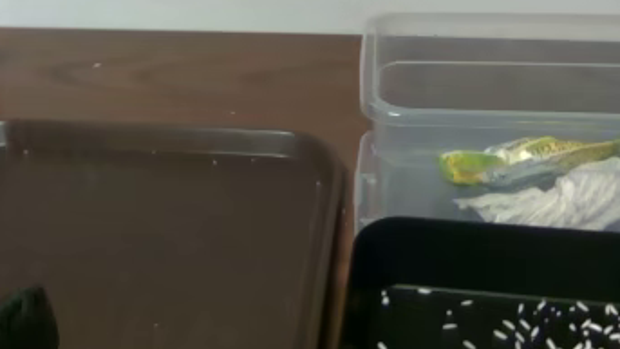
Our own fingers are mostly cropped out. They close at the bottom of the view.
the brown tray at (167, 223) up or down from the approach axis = down
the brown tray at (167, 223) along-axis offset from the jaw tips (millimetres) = 233
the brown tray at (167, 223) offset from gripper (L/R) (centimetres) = left: 10.5
